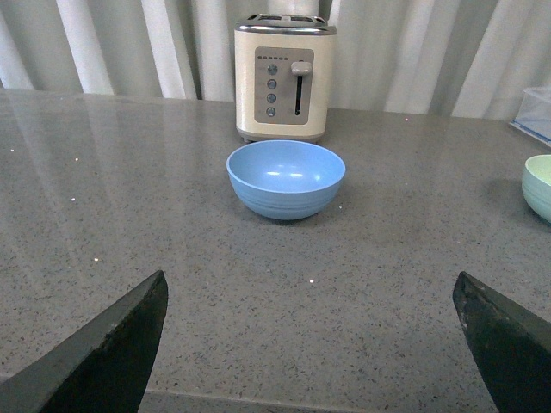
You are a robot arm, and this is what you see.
| point (389, 235) depth | 15.1 inches |
| depth reading for point (159, 379) | 8.9 inches |
| point (388, 236) camera range | 15.0 inches |
| 3D dist point (520, 93) to point (389, 235) | 23.9 inches |
